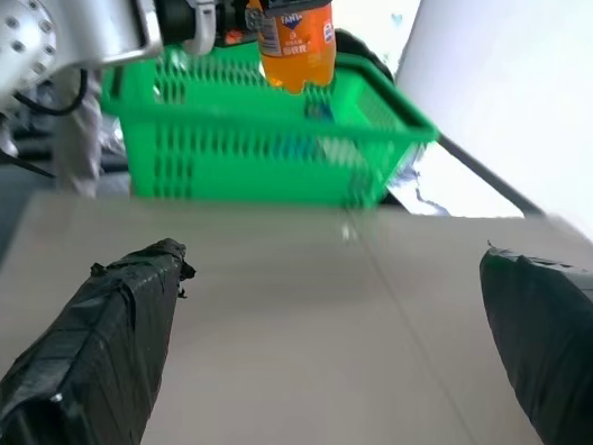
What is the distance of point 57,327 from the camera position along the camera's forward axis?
2.45 inches

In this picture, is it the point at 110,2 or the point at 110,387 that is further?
the point at 110,2

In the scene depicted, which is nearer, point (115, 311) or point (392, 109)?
point (115, 311)

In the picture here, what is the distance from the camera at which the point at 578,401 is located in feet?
0.226

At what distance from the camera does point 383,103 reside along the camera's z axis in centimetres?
68.0

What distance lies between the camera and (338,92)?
0.794 m

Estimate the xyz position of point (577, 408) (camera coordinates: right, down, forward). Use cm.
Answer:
(4.4, 2.9, 6.9)

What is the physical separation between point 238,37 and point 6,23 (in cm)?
14.4

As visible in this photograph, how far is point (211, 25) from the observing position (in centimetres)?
29.0

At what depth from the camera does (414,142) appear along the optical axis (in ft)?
1.733

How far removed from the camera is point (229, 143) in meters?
0.474

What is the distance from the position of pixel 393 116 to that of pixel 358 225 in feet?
0.585

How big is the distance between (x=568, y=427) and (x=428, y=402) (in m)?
0.313

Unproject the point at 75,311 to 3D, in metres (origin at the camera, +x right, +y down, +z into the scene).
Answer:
(-0.033, 0.013, 0.065)

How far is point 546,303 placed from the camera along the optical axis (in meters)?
0.077

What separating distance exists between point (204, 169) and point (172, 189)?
4.6 centimetres

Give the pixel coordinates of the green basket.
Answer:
[268, 129]

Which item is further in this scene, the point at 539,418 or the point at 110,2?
the point at 110,2
